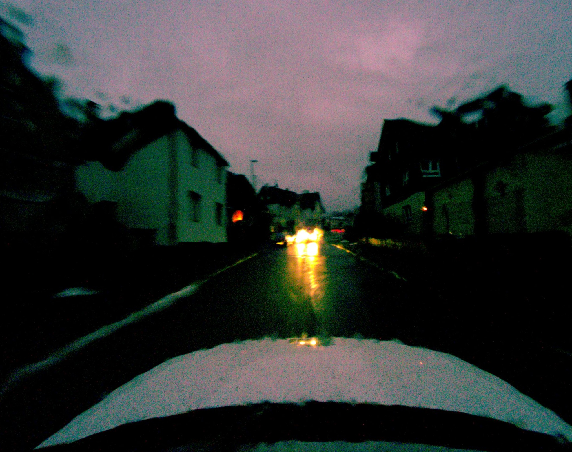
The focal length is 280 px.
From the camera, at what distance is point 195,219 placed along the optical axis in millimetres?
13535

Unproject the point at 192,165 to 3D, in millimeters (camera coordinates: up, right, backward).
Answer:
(2698, -4252, -13291)

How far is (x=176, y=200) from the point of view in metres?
11.8

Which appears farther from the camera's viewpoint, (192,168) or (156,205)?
(192,168)

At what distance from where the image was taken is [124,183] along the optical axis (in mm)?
13348

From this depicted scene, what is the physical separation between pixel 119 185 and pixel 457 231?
15.9 meters

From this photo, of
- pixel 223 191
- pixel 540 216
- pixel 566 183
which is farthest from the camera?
pixel 223 191

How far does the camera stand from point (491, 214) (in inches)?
409

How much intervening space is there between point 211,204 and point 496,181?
13119 millimetres

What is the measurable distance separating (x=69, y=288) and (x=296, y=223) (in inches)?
2304

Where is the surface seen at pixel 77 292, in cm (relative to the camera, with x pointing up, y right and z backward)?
(-158, -499, -712)

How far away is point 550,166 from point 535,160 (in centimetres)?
58

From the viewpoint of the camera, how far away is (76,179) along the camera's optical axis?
11.9 m

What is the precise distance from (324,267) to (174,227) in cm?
643

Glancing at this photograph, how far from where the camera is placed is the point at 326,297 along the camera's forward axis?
6472 mm

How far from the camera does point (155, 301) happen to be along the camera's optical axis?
6365 mm

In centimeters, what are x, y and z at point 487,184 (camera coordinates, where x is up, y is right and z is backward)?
(161, 796, -1057)

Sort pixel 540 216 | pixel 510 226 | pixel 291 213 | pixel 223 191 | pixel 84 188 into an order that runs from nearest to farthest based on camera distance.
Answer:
pixel 540 216 < pixel 510 226 < pixel 84 188 < pixel 223 191 < pixel 291 213

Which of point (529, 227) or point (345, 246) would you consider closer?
point (529, 227)

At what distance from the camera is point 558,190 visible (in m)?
6.85

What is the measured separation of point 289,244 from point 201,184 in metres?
14.5

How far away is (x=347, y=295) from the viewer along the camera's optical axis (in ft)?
21.4
